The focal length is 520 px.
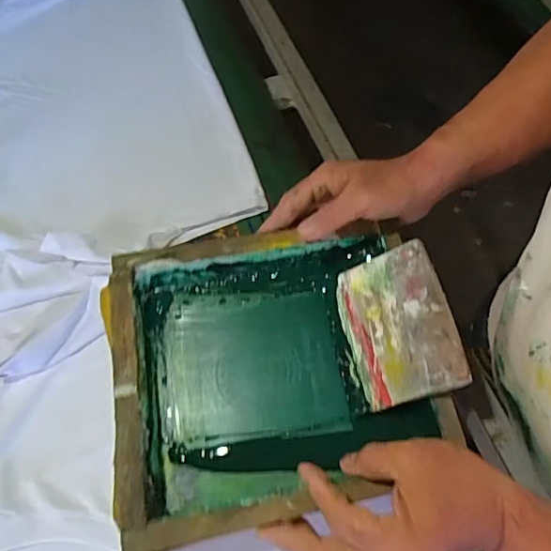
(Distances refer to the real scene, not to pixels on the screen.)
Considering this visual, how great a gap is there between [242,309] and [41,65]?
0.490 m

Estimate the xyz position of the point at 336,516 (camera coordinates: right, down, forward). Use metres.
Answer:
(0.044, 0.162, 0.367)

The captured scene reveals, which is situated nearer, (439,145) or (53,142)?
(439,145)

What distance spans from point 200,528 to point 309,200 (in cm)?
28.0

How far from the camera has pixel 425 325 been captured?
0.423 meters

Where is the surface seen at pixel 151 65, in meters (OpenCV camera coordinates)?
(-0.165, -0.291, 0.726)

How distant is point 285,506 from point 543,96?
396mm

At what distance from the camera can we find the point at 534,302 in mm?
376

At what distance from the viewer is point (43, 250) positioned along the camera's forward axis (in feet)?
1.898

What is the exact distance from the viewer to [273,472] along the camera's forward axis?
0.448 meters

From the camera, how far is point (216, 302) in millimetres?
507

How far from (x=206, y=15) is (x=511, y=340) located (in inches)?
23.46

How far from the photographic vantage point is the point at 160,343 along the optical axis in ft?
1.611

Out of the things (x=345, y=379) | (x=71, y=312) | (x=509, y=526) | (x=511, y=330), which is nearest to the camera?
(x=509, y=526)

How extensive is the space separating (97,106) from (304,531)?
571mm

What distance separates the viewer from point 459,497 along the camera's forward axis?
1.168 ft

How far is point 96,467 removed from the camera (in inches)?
20.27

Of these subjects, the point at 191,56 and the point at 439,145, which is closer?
the point at 439,145

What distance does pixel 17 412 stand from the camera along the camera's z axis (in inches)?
20.66

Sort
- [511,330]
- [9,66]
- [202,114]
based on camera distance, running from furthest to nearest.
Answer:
[9,66] > [202,114] > [511,330]

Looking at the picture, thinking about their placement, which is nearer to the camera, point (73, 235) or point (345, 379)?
point (345, 379)

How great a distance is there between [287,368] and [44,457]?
232 millimetres

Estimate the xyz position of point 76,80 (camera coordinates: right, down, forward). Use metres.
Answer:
(-0.262, -0.266, 0.727)
